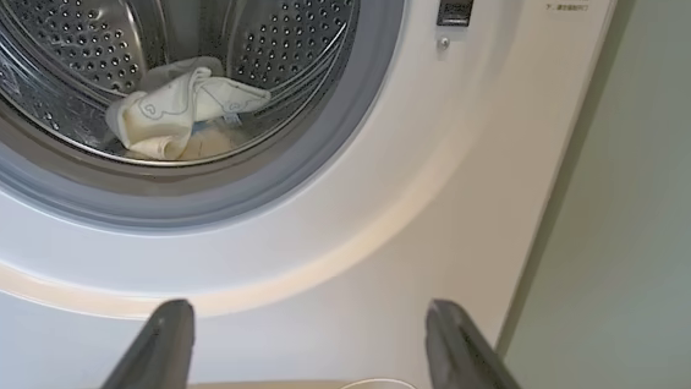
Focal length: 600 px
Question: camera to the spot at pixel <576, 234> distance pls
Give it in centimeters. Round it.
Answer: 50 cm

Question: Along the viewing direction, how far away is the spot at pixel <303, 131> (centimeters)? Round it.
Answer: 44 cm

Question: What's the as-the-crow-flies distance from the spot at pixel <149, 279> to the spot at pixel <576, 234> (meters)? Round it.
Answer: 0.35 m

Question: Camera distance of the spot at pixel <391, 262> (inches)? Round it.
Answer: 19 in

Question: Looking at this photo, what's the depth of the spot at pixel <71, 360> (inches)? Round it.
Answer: 20 in

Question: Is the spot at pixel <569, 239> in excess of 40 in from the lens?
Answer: no

